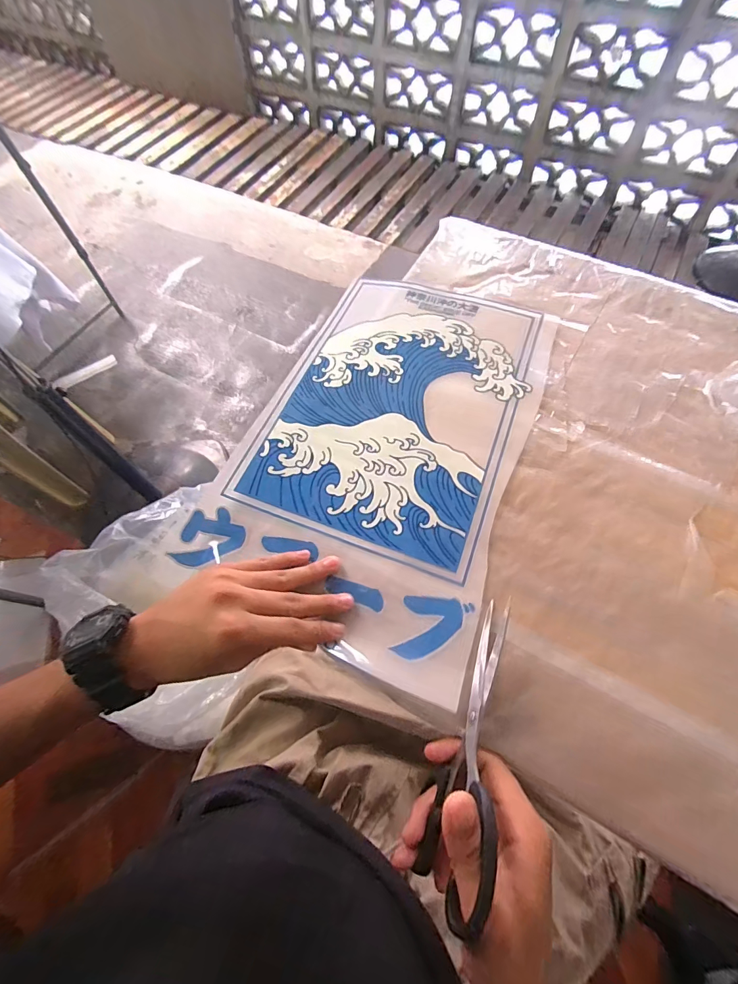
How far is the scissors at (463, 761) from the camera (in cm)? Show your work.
Opposite edges: (485, 612), (472, 945)
True size across the view ~ 22.9 cm
Size in the image = sqrt((485 - 472)**2 + (945 - 612)**2) = 333 px
Focal length ~ 400 px
Distance from the camera = focal length * true size / size in the image = 400 * 22.9 / 333 = 27.5 cm
